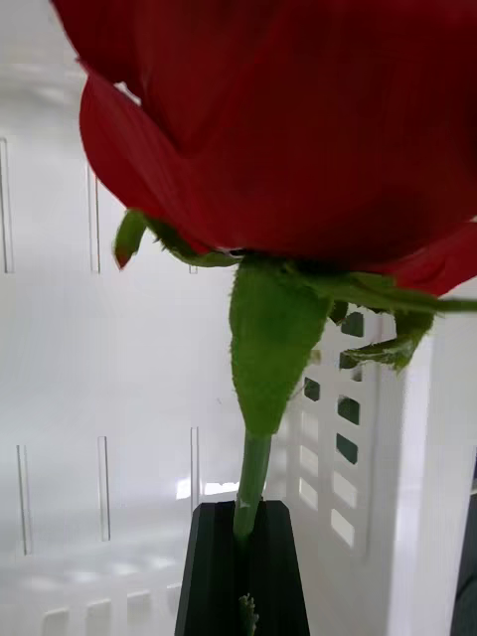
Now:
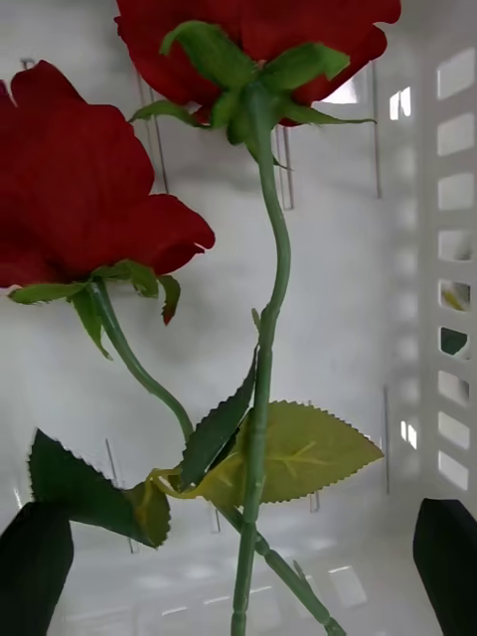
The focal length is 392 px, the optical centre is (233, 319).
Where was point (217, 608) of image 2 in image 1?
[96, 607]
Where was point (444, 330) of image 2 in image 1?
[306, 379]
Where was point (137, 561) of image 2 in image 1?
[29, 562]
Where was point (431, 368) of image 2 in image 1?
[297, 409]
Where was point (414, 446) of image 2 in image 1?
[282, 474]
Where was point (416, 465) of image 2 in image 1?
[283, 490]
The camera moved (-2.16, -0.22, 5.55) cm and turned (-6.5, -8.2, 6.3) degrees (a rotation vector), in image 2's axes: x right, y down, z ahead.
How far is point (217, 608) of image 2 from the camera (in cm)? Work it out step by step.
Match in image 1: (96, 607)
Lens distortion: too large to triangulate
Estimated depth ≈ 21.5 cm
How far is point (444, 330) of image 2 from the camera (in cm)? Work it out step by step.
Match in image 1: (306, 379)
Lens distortion: small
Corrected for the turn = (306, 379) rotated by (6.5, 8.2, -6.3) degrees = (369, 324)
Shift in x = 369 - 444 = -75 px
Pixels from centre = 369 - 233 = 136 px
Depth = (focal length · move right - pixels from centre · move ahead) / shift = (392 · (-2.16) - 136 · 5.55) / (-75) = (-846.72 - 754.8) / (-75) = -1601.52 / (-75) = 21.4 cm
